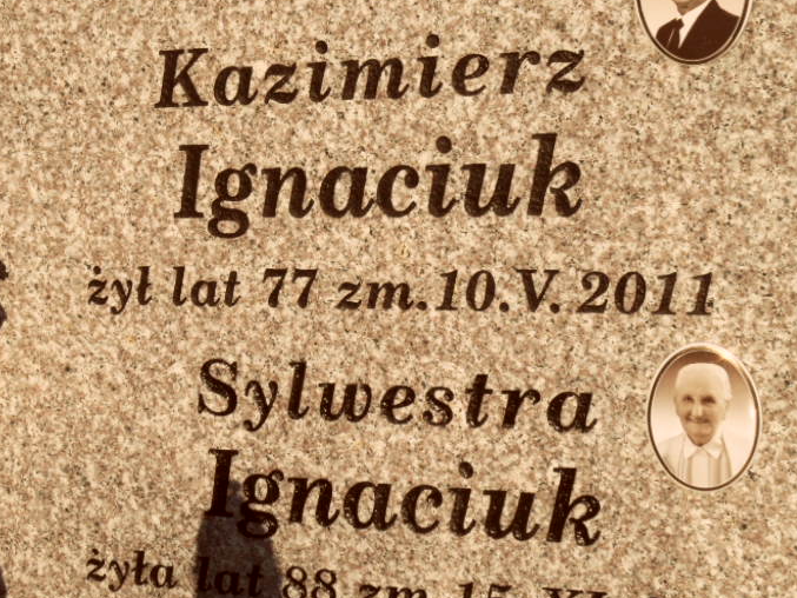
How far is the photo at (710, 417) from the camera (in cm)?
138.3
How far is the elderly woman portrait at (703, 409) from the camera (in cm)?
138.3
